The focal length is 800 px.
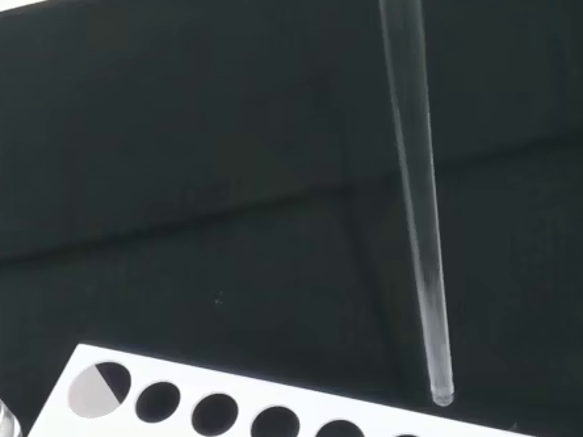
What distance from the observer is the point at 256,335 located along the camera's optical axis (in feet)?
1.620

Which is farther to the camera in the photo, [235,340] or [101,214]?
[101,214]

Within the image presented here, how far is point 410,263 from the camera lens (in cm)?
51.2

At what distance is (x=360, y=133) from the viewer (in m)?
0.598

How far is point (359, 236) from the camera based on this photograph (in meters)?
0.533

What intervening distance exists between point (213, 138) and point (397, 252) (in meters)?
0.184

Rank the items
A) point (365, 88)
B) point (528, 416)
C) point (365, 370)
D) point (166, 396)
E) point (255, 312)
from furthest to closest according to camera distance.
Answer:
point (365, 88), point (255, 312), point (365, 370), point (528, 416), point (166, 396)

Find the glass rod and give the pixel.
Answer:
(415, 198)

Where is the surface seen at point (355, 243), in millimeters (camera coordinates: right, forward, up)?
(42, 530, -16)

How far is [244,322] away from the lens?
50.1 cm

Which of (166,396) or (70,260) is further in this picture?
(70,260)

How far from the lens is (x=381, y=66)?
0.647m

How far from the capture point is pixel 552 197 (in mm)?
531

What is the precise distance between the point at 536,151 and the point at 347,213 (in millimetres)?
137

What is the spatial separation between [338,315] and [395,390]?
61mm

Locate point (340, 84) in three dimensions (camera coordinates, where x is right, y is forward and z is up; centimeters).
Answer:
(3.9, 64.0, 10.7)

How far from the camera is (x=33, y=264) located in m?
0.561

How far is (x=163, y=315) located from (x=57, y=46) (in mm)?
347
